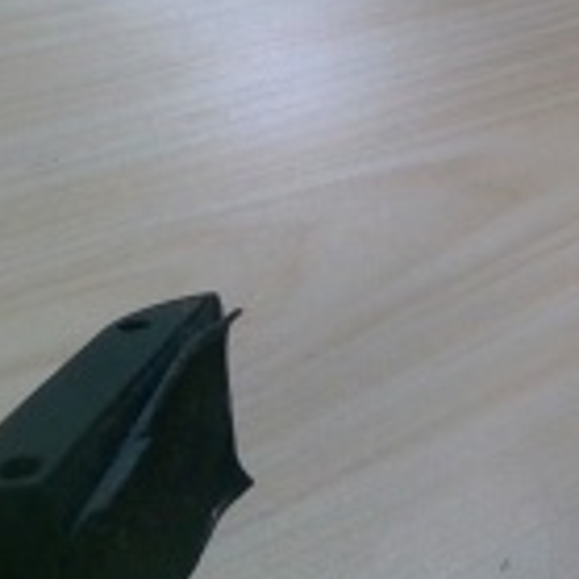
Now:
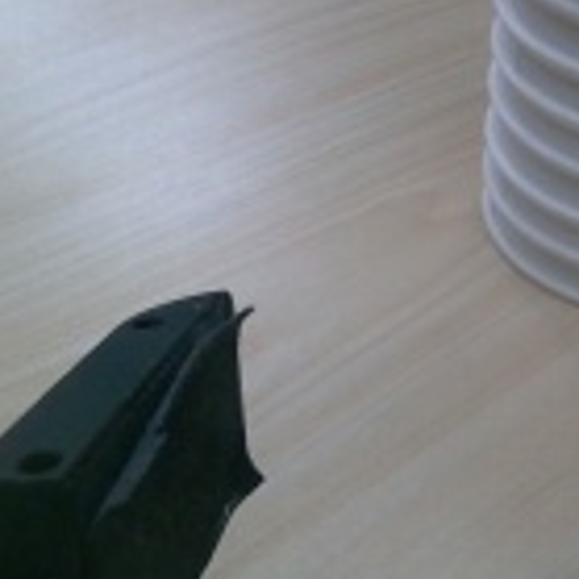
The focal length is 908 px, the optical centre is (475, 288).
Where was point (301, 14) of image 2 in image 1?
out of view
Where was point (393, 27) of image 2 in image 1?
out of view
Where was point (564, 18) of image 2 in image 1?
out of view
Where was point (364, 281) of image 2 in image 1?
out of view
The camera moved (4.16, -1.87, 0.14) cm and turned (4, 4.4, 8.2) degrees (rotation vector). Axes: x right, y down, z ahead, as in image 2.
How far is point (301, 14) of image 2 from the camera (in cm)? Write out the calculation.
Match in image 1: out of view, so can't triangulate
Estimated depth ~ 34.2 cm
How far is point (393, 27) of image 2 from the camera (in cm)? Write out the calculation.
Match in image 1: out of view, so can't triangulate
Estimated depth ~ 33.8 cm
